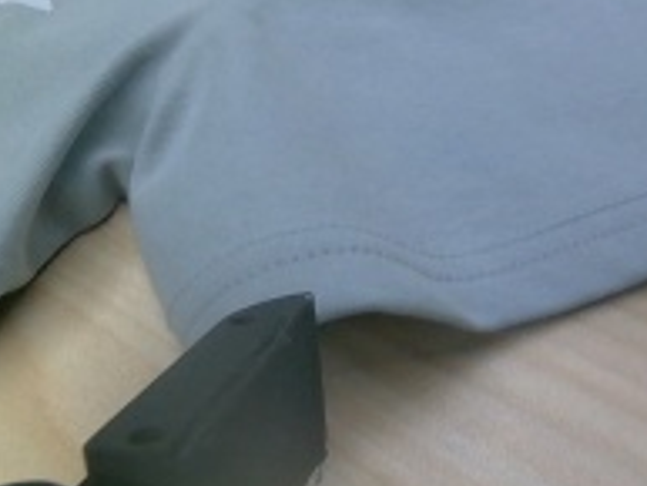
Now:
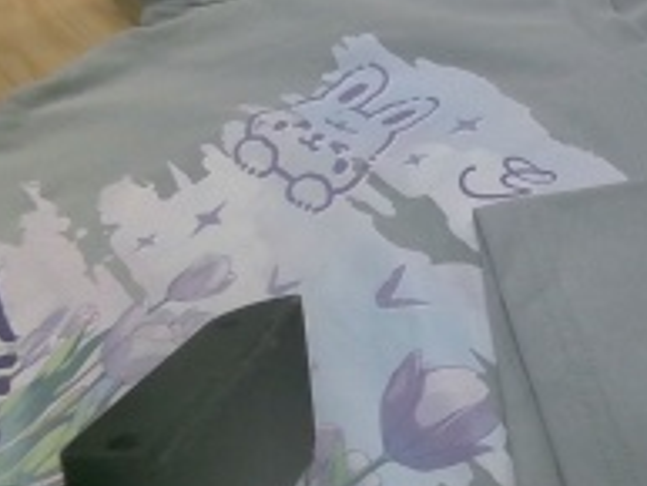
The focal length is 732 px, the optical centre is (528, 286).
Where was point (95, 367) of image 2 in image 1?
out of view
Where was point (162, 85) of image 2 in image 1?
out of view
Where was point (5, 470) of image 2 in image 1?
out of view
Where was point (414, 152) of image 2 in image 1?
out of view
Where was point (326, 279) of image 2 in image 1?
out of view
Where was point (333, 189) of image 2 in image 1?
out of view
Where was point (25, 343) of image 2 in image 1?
out of view
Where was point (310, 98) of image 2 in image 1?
out of view
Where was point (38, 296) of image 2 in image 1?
out of view
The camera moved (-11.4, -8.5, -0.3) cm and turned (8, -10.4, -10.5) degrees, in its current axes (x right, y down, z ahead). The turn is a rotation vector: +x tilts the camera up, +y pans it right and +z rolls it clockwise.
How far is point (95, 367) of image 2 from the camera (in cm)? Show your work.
In image 1: out of view, so can't triangulate
Depth by eye ≈ 21.8 cm
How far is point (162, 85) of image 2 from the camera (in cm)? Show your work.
In image 1: out of view, so can't triangulate
Depth by eye ≈ 30.7 cm
